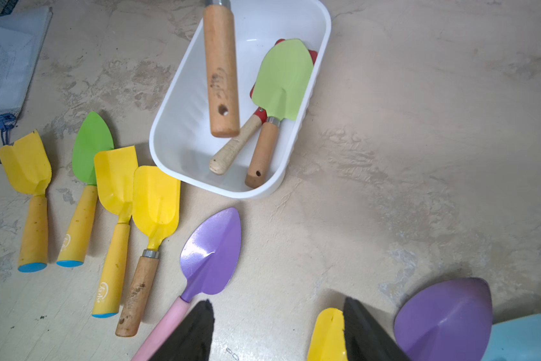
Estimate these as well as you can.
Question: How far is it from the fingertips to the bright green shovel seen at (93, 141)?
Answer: The gap between the jaw tips and the bright green shovel seen at (93, 141) is about 38.3 cm.

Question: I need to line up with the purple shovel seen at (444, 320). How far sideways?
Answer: To line the gripper up with the purple shovel seen at (444, 320), it needs to move 17.0 cm right.

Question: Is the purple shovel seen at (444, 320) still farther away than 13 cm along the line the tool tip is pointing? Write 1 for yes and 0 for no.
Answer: 0

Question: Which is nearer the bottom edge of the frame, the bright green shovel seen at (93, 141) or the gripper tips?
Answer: The gripper tips are closer to the bottom edge than the bright green shovel seen at (93, 141).

